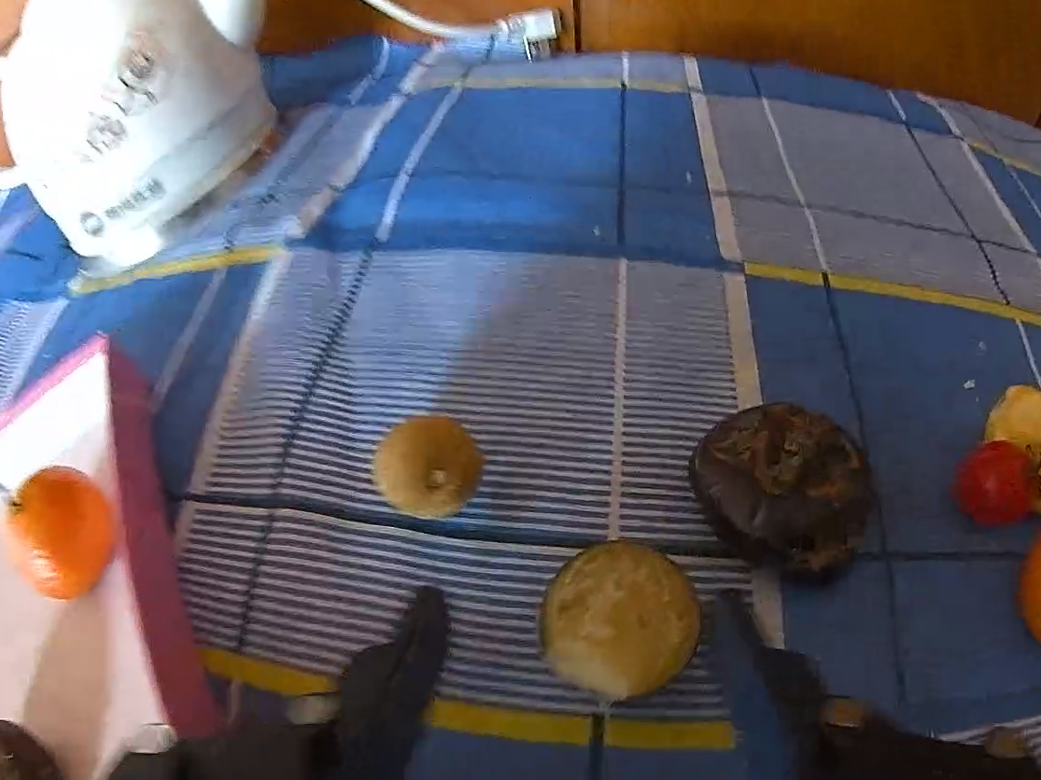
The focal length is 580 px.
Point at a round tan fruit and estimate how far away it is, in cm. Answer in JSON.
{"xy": [621, 619], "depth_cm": 11.0}
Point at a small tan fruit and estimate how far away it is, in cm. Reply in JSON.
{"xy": [428, 466], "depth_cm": 13.1}
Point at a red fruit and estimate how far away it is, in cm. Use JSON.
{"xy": [994, 480], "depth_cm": 13.2}
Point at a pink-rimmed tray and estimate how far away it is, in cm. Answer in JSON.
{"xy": [147, 507], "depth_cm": 13.5}
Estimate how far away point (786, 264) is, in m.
0.200
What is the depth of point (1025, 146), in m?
0.277
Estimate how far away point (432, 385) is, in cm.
16.9
